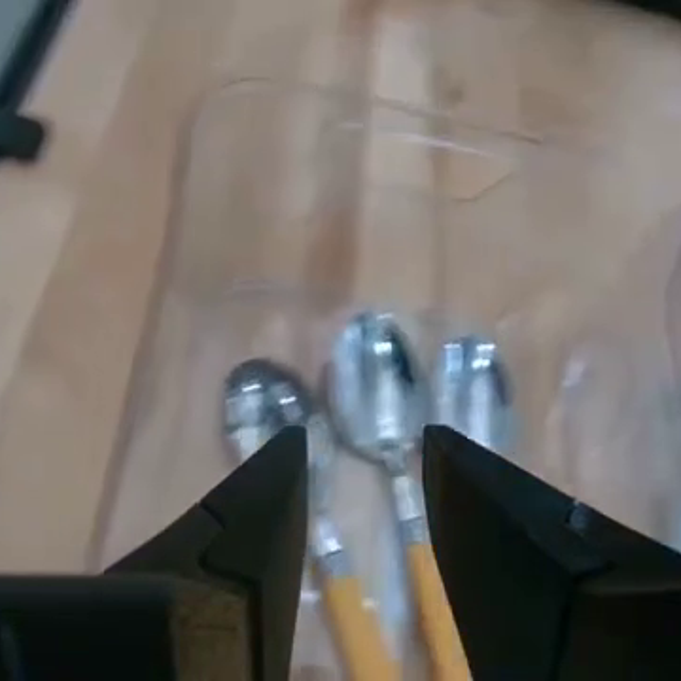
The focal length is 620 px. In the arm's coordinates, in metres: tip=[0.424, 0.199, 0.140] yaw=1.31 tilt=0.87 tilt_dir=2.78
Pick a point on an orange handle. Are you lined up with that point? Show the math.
Orange handle: pixel (341, 593)
Going straight down, the gripper lands at: (289, 571)
Error right in the picture ≈ 0.018 m
Error up in the picture ≈ -0.008 m
Picture right, in the arm's axes = (cos(yaw), sin(yaw)) = (cos(1.31), sin(1.31)) = (0.258, 0.966)
Picture up, in the arm's axes = (-sin(yaw), cos(yaw)) = (-0.966, 0.258)
Move = error right · picture right + error up · picture up = 0.018 · (0.258, 0.966) + (-0.008) · (-0.966, 0.258) = (0.012, 0.015) m
Target = tip + move = (0.424, 0.199) + (0.012, 0.015) = (0.436, 0.214) m
Distance to move = √(0.012² + 0.015²) = 0.019 m
Lined up (within 0.02 m)? 0.019 < 0.02, so yes
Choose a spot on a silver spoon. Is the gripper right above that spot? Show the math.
Silver spoon: pixel (471, 381)
Going straight down, the gripper lands at: (289, 571)
Error right in the picture ≈ 0.075 m
Error up in the picture ≈ 0.076 m
Picture right, in the arm's axes = (cos(yaw), sin(yaw)) = (cos(1.31), sin(1.31)) = (0.258, 0.966)
Picture up, in the arm's axes = (-sin(yaw), cos(yaw)) = (-0.966, 0.258)
Move = error right · picture right + error up · picture up = 0.075 · (0.258, 0.966) + 0.076 · (-0.966, 0.258) = (-0.054, 0.092) m
Target = tip + move = (0.424, 0.199) + (-0.054, 0.092) = (0.370, 0.291) m
Distance to move = √((-0.054)² + 0.092²) = 0.107 m
Lined up (within 0.02 m)? 0.107 ≥ 0.02, so no
